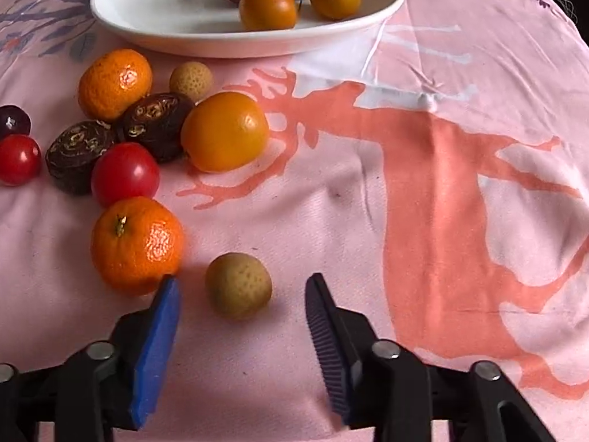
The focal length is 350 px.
Which way do you tap the mandarin at (137, 244), left or right in this view, to open the gap between it and the small tan longan at (239, 285)?
left
In image coordinates where x increases rightward, what sign, negative or positive, does the horizontal displacement from the small tan longan at (239, 285) to the mandarin at (137, 244) have?
negative
